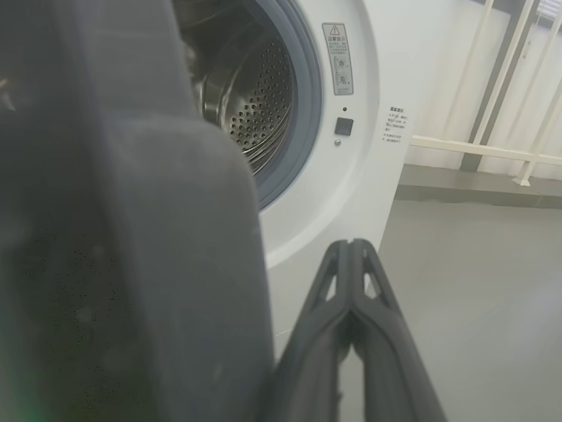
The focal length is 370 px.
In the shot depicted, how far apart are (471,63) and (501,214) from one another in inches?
26.39

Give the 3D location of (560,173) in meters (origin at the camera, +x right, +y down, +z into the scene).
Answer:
(1.518, -0.208, 1.764)

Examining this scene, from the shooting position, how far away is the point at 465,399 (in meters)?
0.648

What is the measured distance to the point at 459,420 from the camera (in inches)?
24.01

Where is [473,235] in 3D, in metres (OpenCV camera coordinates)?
(0.714, 0.094, 1.278)

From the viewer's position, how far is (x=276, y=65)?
1.441ft

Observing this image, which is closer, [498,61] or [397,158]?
[397,158]

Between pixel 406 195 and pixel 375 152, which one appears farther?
pixel 406 195

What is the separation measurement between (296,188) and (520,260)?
1.051 m

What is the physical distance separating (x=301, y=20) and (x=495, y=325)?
842 millimetres

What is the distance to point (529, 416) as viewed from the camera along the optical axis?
621 mm

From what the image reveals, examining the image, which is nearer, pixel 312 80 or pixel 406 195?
pixel 312 80

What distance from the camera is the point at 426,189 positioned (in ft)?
4.867

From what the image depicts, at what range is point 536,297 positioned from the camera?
972mm

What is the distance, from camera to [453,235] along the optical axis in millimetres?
1257

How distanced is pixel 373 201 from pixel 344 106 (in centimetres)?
13.9

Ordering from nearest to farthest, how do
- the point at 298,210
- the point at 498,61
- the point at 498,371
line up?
1. the point at 298,210
2. the point at 498,371
3. the point at 498,61

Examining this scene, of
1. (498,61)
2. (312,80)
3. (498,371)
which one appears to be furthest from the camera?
(498,61)

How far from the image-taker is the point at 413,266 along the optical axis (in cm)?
105.2

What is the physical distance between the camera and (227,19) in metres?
0.411

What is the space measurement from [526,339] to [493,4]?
129.0 centimetres

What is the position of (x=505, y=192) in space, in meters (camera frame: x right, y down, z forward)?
(1.045, -0.087, 1.567)

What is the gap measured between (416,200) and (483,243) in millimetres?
350
